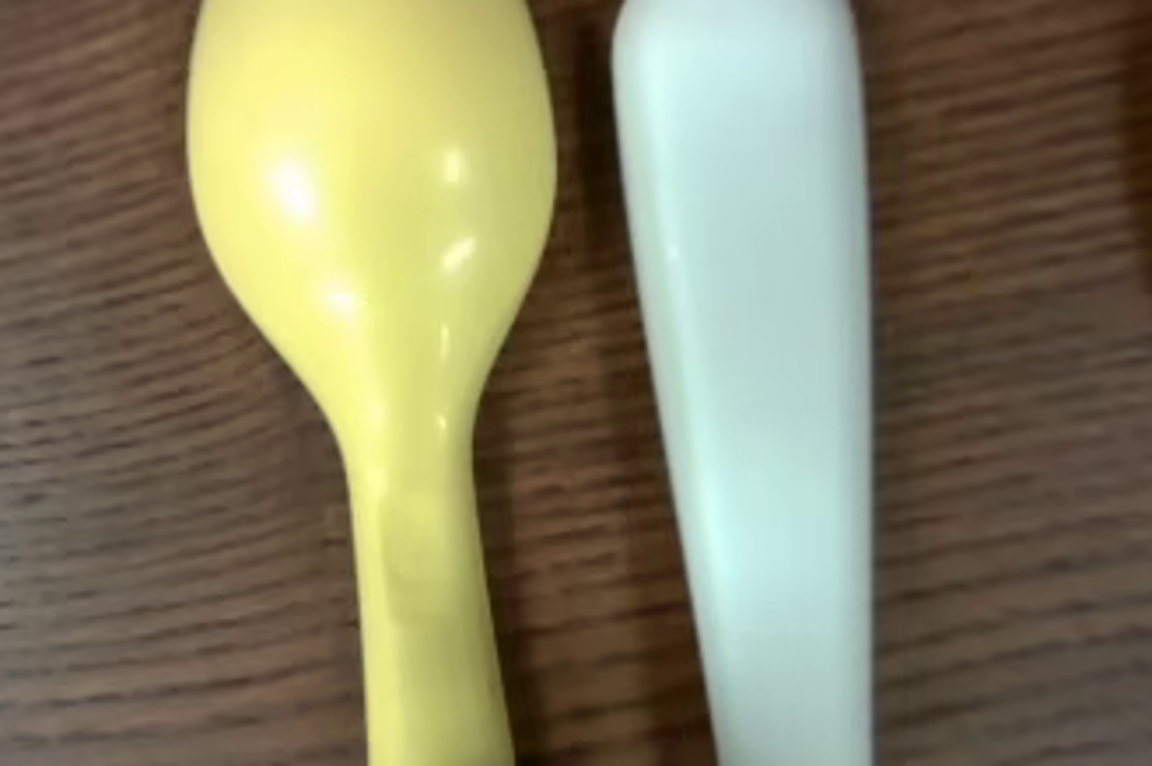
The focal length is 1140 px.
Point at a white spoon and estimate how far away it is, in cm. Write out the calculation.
Location: (737, 33)
Edge pixels: (669, 460), (871, 442)
Span in pixels = √((871 - 669)² + (460 - 442)²) = 203 px
Physical span ≈ 1.8 cm
Depth = focal length × physical span / span in pixels = 1140 × 1.8 / 203 = 10.1 cm
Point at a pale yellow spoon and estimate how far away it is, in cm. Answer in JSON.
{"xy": [369, 120], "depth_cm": 9.7}
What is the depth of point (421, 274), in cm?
10.0
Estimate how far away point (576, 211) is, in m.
0.112
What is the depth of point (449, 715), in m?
0.108
